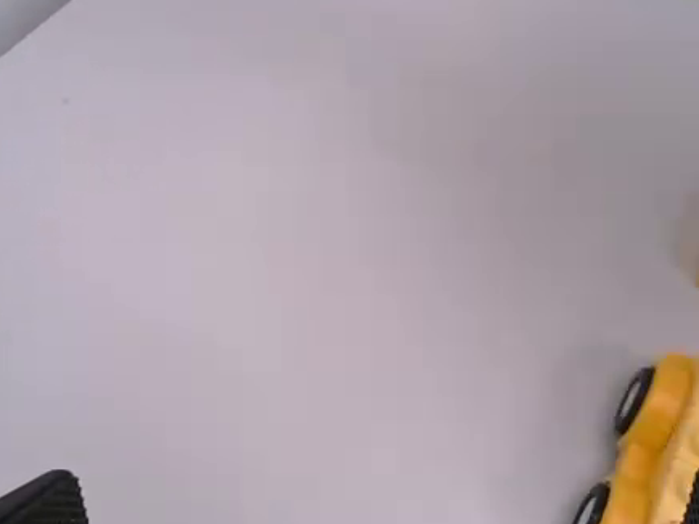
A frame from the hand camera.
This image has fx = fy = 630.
viewer distance to the spot at pixel 371,333	259 millimetres
the spot at pixel 106,204 camera range	302 millimetres
the spot at pixel 219,343 observed depth	260 millimetres
distance camera to the spot at pixel 470,167	303 millimetres
estimated depth of the spot at pixel 645,404	206 millimetres
distance from camera to the spot at pixel 142,296	274 millimetres
camera-to-spot at pixel 383,240 distance	283 millimetres
